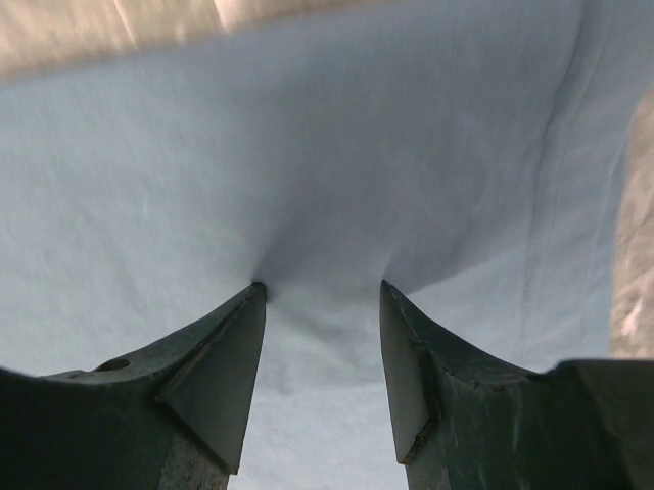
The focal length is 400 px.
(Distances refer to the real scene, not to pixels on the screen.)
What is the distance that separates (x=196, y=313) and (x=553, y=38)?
0.151 m

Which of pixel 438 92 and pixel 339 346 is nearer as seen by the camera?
pixel 438 92

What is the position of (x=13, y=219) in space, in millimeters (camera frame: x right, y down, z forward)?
(-107, -8, 133)

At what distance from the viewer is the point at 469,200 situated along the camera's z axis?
0.450 ft

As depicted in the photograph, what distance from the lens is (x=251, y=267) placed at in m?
0.148

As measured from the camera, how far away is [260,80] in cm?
11.4

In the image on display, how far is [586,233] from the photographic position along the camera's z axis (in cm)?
14.6

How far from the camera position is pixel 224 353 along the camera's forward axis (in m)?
0.096

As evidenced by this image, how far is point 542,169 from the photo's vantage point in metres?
0.132

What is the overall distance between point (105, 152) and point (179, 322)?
0.232ft

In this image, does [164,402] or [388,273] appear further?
[388,273]

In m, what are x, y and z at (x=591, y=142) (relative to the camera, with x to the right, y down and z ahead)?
(0.082, -0.032, 0.128)

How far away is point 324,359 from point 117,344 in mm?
87

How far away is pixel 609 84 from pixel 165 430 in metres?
0.145

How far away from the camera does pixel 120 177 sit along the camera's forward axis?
12.7cm

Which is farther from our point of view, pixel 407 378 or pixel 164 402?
pixel 407 378

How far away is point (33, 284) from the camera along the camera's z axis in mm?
147
